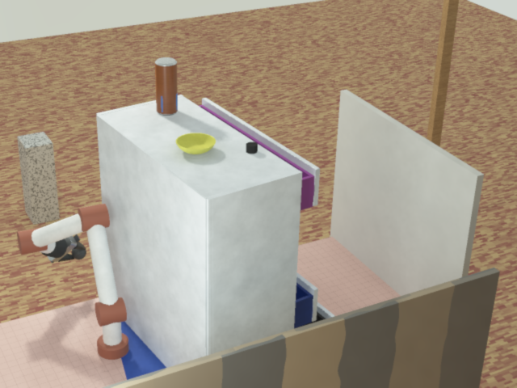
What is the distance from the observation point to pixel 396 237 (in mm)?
2513

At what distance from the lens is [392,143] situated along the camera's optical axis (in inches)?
95.98

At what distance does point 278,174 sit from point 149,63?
4399 mm

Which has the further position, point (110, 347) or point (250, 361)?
point (110, 347)

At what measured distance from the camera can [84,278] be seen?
385.9 centimetres

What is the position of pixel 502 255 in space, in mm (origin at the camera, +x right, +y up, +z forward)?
(1102, -280, 4106)

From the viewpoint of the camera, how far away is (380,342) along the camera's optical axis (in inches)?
81.94

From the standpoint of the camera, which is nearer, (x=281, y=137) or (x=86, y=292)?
(x=86, y=292)

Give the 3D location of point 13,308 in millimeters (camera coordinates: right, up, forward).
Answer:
(-988, -460, 3655)

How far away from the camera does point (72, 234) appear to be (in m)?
2.26

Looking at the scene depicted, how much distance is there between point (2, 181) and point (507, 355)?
2622mm

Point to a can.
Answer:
(166,86)

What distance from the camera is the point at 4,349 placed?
7.534 feet

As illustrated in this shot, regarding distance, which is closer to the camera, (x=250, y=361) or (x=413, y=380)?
(x=250, y=361)

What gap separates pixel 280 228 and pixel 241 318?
229mm

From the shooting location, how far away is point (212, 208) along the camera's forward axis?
186.5cm

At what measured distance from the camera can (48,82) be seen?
583.9 cm

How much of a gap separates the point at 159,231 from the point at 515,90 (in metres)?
4.37
